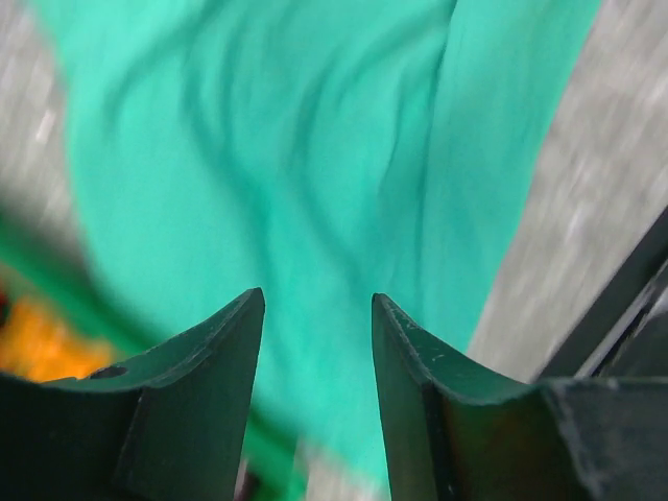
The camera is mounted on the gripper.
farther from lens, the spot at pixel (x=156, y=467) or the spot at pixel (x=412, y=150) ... the spot at pixel (x=412, y=150)
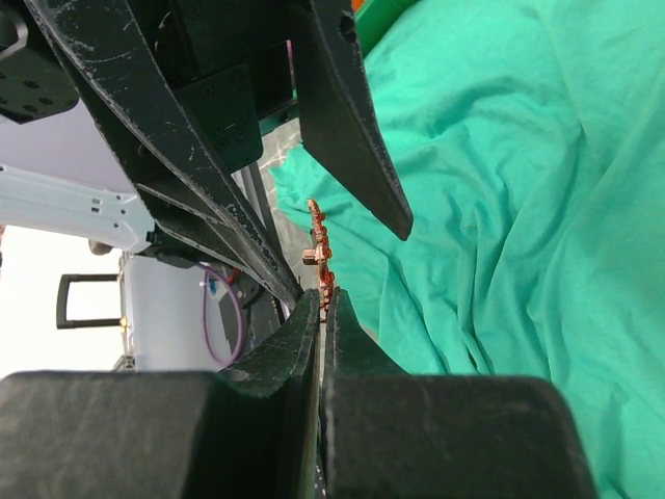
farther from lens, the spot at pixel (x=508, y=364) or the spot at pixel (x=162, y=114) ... the spot at pixel (x=508, y=364)
